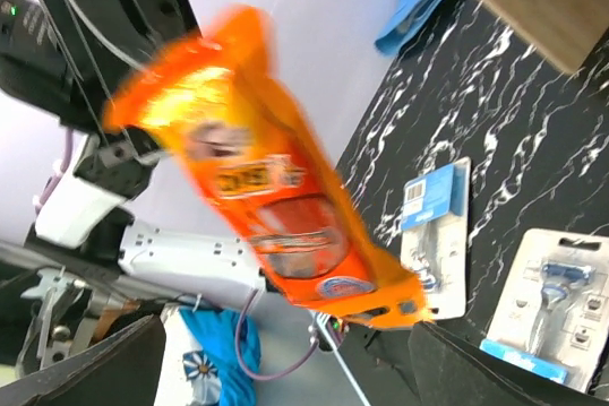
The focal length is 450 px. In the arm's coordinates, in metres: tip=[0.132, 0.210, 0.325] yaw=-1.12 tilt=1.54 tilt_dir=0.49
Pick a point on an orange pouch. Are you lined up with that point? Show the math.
Orange pouch: at (211, 101)
Going straight down, the gripper lands: right of the picture
Gap right in the picture ~ 0.032 m, ignoring height (the point only appears left of the landing spot because of the viewpoint)
Gap up in the picture ~ 0.050 m
Picture right, in the arm's axes = (cos(yaw), sin(yaw)) = (cos(-1.12), sin(-1.12)) = (0.436, -0.900)
Picture up, in the arm's axes = (-sin(yaw), cos(yaw)) = (0.900, 0.436)
Move = gap right * picture right + gap up * picture up = 0.032 * (0.436, -0.900) + 0.050 * (0.900, 0.436) = (0.059, -0.007) m
New position = tip + move = (0.132, 0.210) + (0.059, -0.007) = (0.191, 0.203) m
Length of the move = sqrt(0.059**2 + (-0.007)**2) = 0.059 m
Lined up (within 0.02 m)? 0.059 >= 0.02, so no
